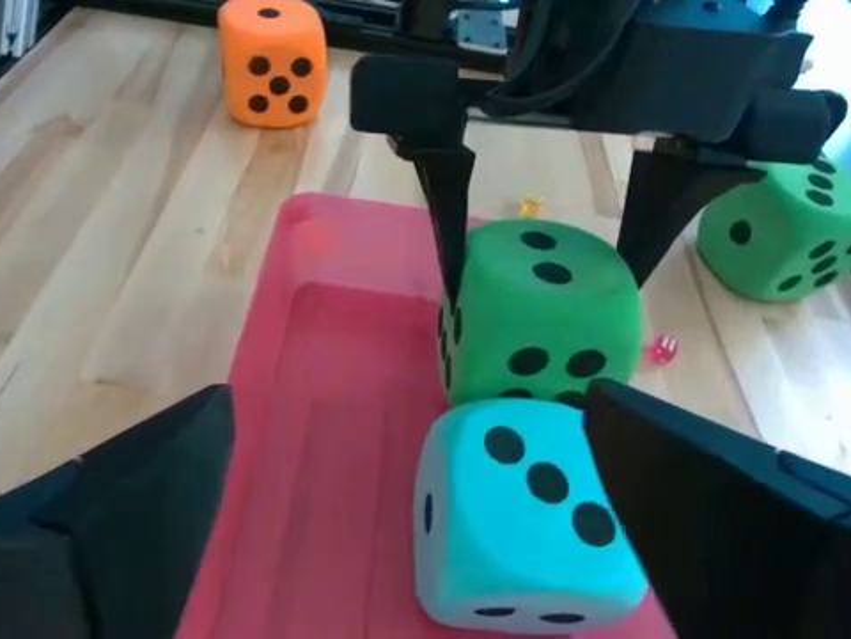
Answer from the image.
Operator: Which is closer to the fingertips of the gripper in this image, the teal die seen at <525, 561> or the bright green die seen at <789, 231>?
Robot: The teal die.
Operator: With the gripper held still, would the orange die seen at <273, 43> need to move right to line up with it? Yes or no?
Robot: Yes.
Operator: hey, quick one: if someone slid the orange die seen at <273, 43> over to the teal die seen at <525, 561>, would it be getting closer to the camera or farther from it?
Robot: Closer.
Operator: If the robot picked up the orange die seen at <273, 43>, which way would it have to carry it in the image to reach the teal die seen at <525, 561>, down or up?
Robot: Down.
